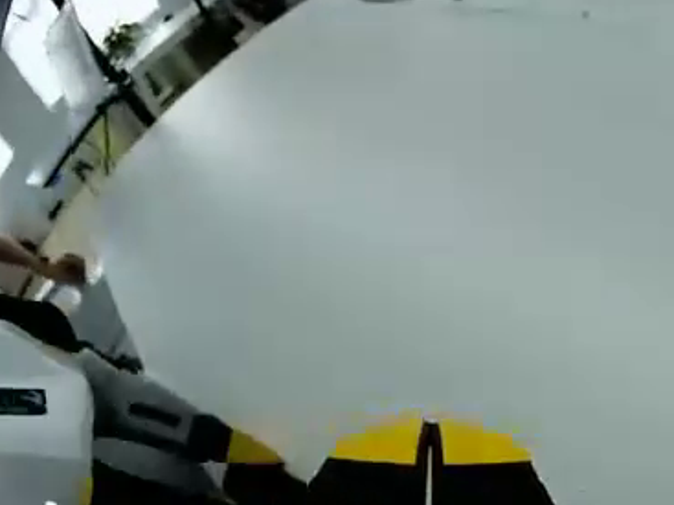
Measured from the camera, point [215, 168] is 17.8in away.
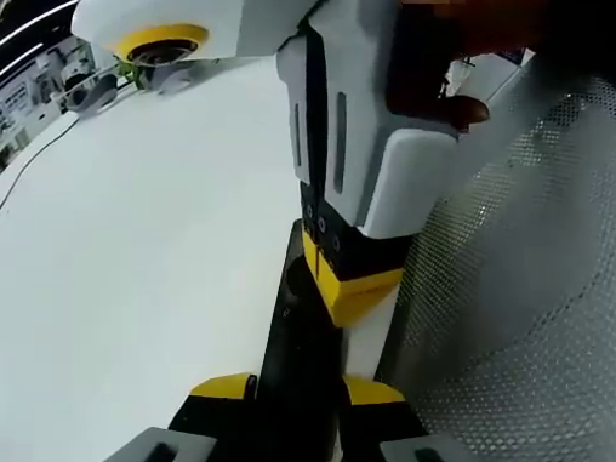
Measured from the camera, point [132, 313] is 5.3in away.
